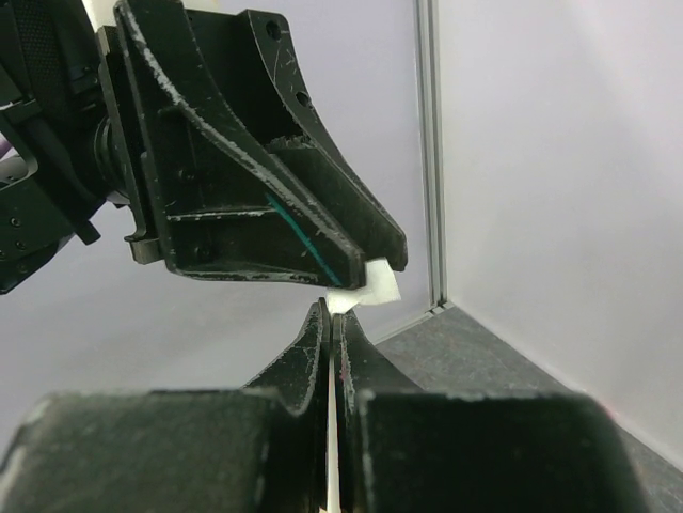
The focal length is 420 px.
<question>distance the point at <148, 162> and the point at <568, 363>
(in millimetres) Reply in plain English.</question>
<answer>In the real scene, the point at <148, 162> and the point at <568, 363> are separated by 750 mm, point to point.</answer>
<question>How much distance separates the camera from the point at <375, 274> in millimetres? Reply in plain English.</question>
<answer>The camera is separated from the point at <375, 274> by 135 mm.</answer>
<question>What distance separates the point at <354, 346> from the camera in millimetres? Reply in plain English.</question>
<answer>The point at <354, 346> is at a depth of 103 mm.</answer>
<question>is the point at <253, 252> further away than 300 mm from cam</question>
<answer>no</answer>
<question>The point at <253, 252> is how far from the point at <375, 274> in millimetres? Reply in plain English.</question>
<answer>The direct distance between the point at <375, 274> and the point at <253, 252> works out to 47 mm.</answer>
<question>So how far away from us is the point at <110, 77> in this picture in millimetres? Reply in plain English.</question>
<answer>The depth of the point at <110, 77> is 158 mm.</answer>
